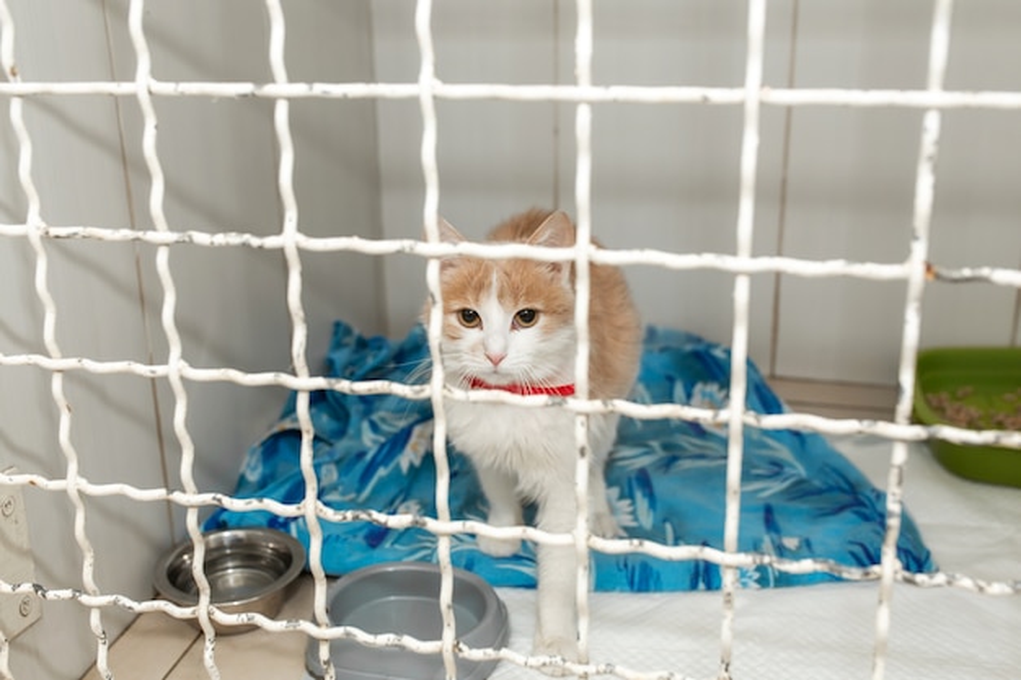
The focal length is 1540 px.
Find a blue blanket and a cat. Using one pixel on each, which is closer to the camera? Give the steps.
Blue blanket: at (636, 475), depth ≈ 144.9 cm
Cat: at (535, 359), depth ≈ 120.4 cm
Compare the depths: 120.4 < 144.9
Closer: cat
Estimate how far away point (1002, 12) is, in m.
1.519
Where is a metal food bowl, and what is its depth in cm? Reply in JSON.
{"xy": [234, 573], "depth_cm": 132.2}
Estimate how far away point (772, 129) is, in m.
1.611
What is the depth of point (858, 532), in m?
1.326
